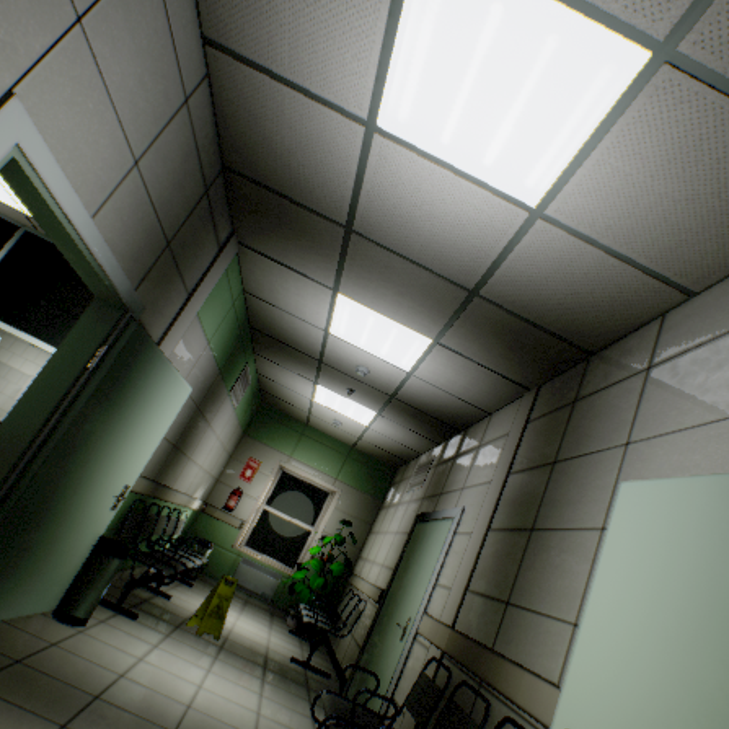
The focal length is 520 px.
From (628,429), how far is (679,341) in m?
0.55

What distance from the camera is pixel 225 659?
5074mm

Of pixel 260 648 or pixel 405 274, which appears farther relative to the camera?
pixel 260 648

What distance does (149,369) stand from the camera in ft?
12.8

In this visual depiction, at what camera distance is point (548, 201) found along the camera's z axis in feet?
8.89

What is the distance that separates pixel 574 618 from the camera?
8.07ft

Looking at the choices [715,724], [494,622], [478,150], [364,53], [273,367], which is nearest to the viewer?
[715,724]

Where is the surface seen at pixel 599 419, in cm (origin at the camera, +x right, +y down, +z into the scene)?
(148, 35, 319)

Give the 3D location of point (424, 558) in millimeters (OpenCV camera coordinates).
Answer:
(638, 2023, 5349)

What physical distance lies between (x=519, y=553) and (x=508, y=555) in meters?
0.17

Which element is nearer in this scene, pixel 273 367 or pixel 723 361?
pixel 723 361

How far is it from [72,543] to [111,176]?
9.05 ft

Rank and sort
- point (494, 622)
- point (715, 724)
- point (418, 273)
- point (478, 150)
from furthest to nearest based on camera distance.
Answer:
1. point (418, 273)
2. point (494, 622)
3. point (478, 150)
4. point (715, 724)

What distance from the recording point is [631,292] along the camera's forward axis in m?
2.99

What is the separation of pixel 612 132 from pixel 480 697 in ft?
9.46

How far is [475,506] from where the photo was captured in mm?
4680

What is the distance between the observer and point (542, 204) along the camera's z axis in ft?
9.02

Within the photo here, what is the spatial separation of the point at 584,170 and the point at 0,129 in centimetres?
238

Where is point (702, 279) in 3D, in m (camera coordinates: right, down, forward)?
(1.78, -0.44, 2.67)

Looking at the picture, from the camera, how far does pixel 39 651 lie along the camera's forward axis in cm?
337

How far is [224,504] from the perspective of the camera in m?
9.66

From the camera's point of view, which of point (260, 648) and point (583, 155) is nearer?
point (583, 155)

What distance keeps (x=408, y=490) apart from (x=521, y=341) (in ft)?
15.2
